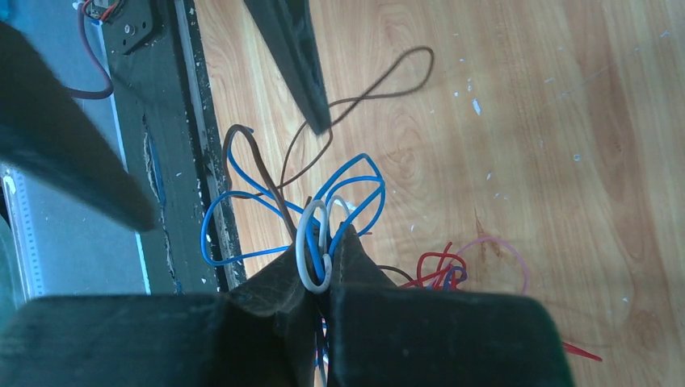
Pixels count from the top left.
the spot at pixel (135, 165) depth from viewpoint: 38 cm
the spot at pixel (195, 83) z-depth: 32 cm
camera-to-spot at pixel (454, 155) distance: 20 cm
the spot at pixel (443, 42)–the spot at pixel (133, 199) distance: 17 cm
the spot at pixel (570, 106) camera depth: 16 cm
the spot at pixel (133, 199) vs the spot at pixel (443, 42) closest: the spot at pixel (133, 199)
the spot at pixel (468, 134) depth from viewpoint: 19 cm
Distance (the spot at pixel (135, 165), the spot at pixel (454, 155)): 34 cm
